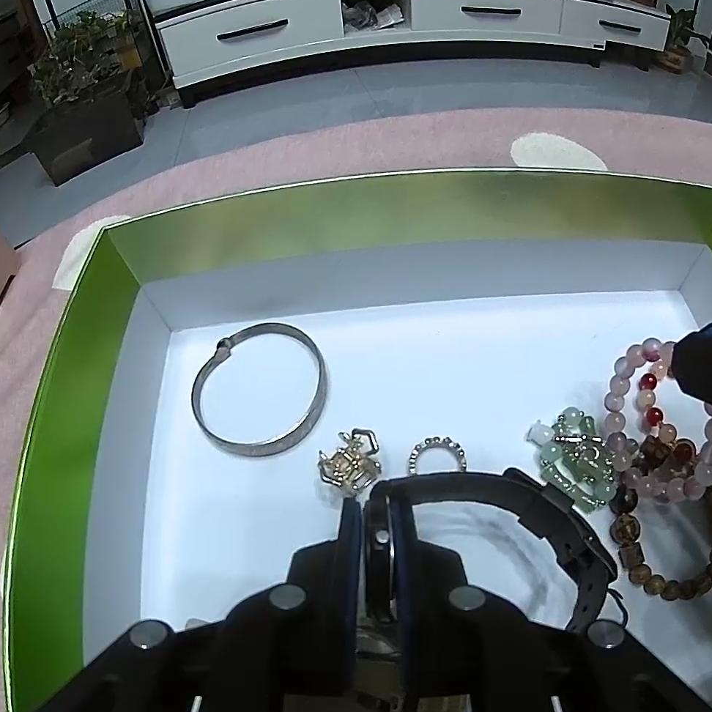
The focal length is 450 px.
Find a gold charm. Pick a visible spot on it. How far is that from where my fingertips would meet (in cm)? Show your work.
Where the fingertips would meet: pixel (372, 512), depth ≈ 13.1 cm
Gold charm: pixel (349, 466), depth ≈ 15.2 cm
Forward = object depth - fingertip depth = 15.2 - 13.1 = 2.1 cm
Right of the fingertips ≈ -0.8 cm
Down from the fingertips ≈ -1.1 cm
Distance = √(forward² + right² + down²) = √(2.1² + (-0.8)² + (-1.1)²) = 2.5 cm
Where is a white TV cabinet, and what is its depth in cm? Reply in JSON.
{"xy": [411, 12], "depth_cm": 111.7}
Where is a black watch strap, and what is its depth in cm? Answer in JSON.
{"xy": [528, 510], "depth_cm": 12.8}
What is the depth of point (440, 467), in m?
0.166
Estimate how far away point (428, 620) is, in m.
0.075
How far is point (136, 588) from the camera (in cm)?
14.4
